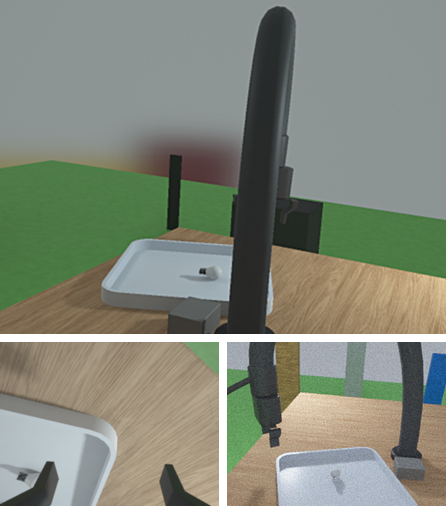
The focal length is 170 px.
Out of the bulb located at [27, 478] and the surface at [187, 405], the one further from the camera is the bulb located at [27, 478].
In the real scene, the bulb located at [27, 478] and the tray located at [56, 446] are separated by 8 cm, point to point.
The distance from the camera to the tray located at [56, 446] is 23 cm.
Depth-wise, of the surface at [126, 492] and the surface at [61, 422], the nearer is the surface at [61, 422].
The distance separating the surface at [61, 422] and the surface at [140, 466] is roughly 14 cm.
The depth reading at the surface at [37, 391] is 18 cm.
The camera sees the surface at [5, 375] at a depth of 17 cm.
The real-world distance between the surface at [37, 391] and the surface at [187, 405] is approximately 16 cm.
